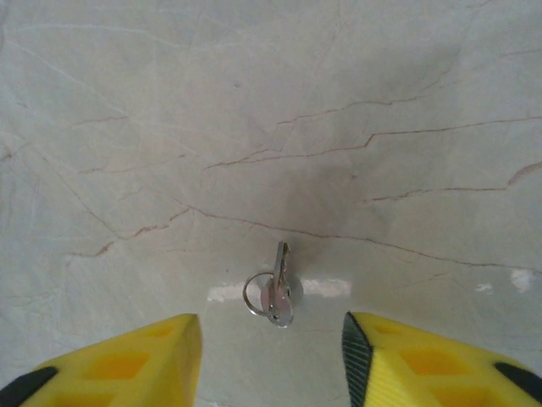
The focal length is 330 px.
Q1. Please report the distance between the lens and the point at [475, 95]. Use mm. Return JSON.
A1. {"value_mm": 77}

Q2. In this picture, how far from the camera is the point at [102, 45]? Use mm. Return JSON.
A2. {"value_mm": 104}

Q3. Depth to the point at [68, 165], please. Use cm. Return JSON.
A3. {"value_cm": 12.4}

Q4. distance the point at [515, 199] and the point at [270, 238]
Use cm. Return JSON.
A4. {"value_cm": 6.5}

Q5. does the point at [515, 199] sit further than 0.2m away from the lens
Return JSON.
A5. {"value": false}

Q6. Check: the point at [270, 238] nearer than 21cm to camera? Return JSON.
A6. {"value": true}

